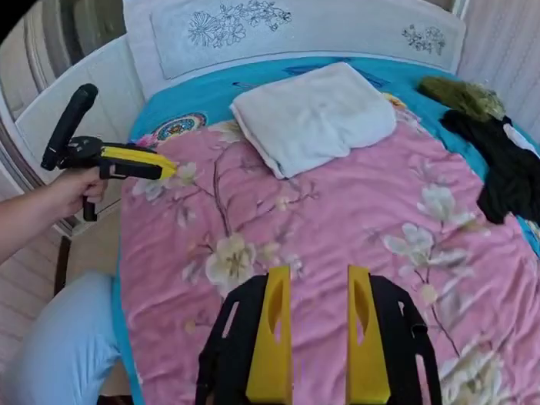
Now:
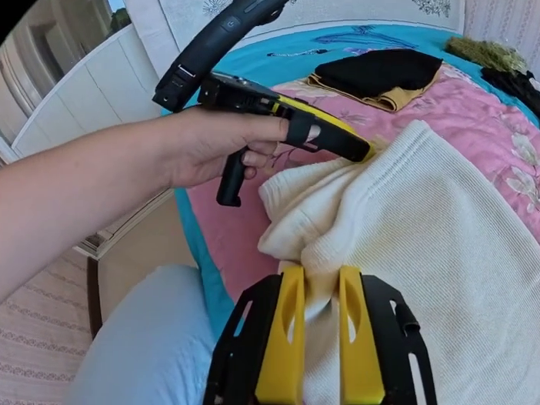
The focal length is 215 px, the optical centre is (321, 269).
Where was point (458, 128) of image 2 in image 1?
[353, 179]
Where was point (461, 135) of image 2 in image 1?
[350, 187]
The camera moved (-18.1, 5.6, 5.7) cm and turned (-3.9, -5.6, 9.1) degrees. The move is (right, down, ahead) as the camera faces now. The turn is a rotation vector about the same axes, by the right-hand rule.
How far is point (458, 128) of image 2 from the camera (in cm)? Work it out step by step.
Match in image 1: (353, 179)
Lens distortion: too large to triangulate
Depth by eye ≈ 28.9 cm
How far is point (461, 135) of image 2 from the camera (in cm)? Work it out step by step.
Match in image 1: (350, 187)
Lens distortion: too large to triangulate
Depth by eye ≈ 28.2 cm
